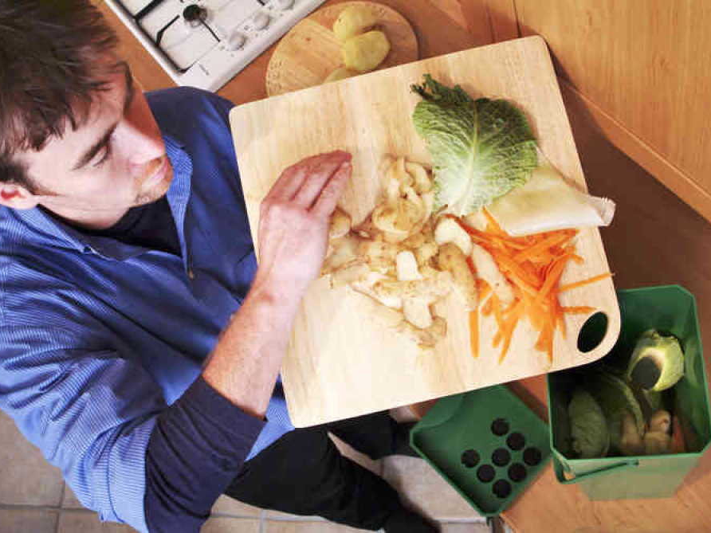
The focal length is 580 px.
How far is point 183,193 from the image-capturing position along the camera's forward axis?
3.90 feet

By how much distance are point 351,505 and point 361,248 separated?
1.01 meters

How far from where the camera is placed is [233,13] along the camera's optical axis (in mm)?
1554

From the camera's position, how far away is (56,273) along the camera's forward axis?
3.74 ft

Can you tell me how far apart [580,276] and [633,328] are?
17 centimetres

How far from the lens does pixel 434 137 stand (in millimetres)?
1045

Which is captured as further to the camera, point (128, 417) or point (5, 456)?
point (5, 456)

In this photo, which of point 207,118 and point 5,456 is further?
point 5,456

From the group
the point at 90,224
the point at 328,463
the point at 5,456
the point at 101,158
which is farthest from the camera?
the point at 5,456

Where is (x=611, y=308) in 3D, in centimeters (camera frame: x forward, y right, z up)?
(100, 44, -7)

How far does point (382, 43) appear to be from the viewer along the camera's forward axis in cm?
132

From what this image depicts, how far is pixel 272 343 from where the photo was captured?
993 millimetres

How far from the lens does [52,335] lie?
1.05 meters

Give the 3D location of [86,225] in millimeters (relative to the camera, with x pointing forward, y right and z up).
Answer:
(1157, -531, 82)

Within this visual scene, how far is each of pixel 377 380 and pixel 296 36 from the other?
2.99ft

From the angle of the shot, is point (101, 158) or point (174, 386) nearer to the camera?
point (101, 158)

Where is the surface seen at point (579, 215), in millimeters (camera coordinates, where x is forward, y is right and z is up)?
(994, 383, 87)

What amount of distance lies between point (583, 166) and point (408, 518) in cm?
134

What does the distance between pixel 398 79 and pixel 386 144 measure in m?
0.13

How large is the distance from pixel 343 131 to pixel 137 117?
1.22ft

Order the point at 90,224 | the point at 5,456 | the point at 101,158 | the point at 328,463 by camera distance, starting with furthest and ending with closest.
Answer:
1. the point at 5,456
2. the point at 328,463
3. the point at 90,224
4. the point at 101,158

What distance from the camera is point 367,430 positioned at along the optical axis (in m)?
2.03

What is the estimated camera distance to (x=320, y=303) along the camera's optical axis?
1076mm
